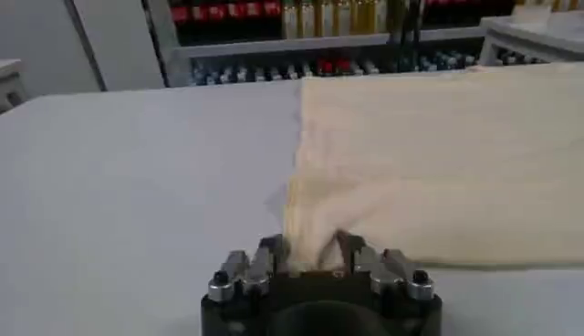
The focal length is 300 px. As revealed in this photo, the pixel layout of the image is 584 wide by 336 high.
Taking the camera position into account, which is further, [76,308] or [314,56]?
[314,56]

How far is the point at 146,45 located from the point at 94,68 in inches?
14.22

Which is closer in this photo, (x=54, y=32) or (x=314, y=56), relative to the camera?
(x=314, y=56)

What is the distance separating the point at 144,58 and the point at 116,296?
6.405ft

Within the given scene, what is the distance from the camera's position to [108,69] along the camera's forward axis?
1.827 m

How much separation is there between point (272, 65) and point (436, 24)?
30.01 inches

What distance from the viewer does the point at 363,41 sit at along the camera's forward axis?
125.2 centimetres

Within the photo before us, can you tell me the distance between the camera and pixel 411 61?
1264mm

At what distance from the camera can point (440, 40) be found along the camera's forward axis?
130.6 centimetres

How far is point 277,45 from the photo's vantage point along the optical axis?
1.253 metres

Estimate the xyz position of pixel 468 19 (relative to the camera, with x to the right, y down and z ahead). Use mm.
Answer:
(794, -687, 1350)

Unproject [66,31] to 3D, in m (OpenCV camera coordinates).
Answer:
(-1.281, -0.792, 1.689)

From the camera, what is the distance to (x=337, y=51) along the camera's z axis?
1292mm

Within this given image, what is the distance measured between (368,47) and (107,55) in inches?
59.69

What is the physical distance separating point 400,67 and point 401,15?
20.1 centimetres

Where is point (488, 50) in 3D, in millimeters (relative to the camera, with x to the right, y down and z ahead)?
(735, -455, 1122)

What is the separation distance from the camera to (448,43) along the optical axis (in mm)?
1303

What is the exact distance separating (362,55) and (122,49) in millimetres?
1403

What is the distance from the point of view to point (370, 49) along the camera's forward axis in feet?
4.271

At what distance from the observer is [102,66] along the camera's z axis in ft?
5.935

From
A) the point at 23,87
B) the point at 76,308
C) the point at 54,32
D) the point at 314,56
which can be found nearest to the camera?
the point at 76,308

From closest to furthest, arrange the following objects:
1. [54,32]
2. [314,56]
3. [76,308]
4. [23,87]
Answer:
[76,308]
[23,87]
[314,56]
[54,32]
